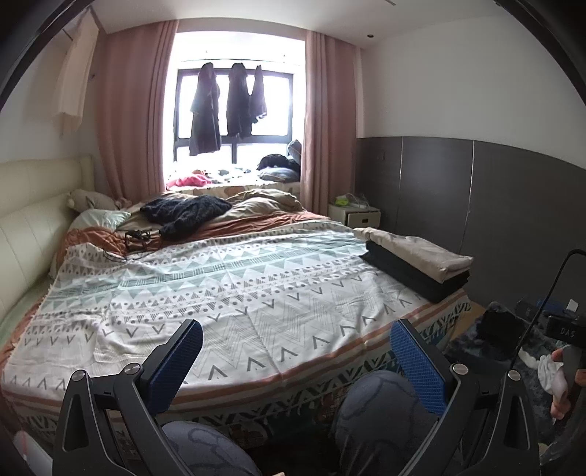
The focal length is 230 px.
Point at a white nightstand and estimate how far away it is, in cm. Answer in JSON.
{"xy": [352, 217], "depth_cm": 194.3}
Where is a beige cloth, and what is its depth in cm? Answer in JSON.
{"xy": [430, 258], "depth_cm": 63.6}
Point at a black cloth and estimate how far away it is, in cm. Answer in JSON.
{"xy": [206, 139], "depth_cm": 194.7}
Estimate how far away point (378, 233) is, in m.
0.828
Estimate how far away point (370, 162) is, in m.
2.105
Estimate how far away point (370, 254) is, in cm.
87.9
